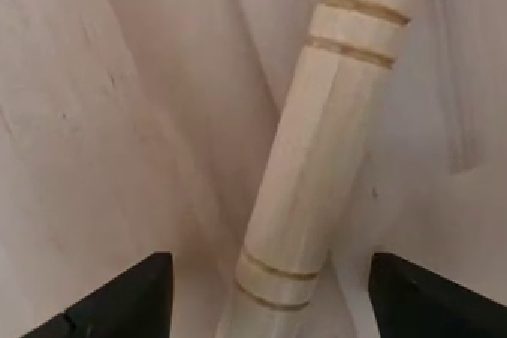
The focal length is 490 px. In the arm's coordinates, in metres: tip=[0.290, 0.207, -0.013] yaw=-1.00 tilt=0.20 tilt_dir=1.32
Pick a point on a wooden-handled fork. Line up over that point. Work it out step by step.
Wooden-handled fork: at (304, 205)
Going straight down, the gripper lands at: (277, 278)
Offset right in the picture ≈ 0.006 m
Offset up in the picture ≈ 0.020 m
Picture right, in the arm's axes = (cos(yaw), sin(yaw)) = (cos(-1.00), sin(-1.00)) = (0.540, -0.841)
Picture up, in the arm's axes = (-sin(yaw), cos(yaw)) = (0.841, 0.540)
Move = offset right × picture right + offset up × picture up = 0.006 × (0.540, -0.841) + 0.020 × (0.841, 0.540) = (0.020, 0.006) m
New position = tip + move = (0.290, 0.207) + (0.020, 0.006) = (0.310, 0.213) m
Length of the move = √(0.020² + 0.006²) = 0.021 m
Already lined up (within 0.02 m)? 0.021 ≥ 0.02, so no
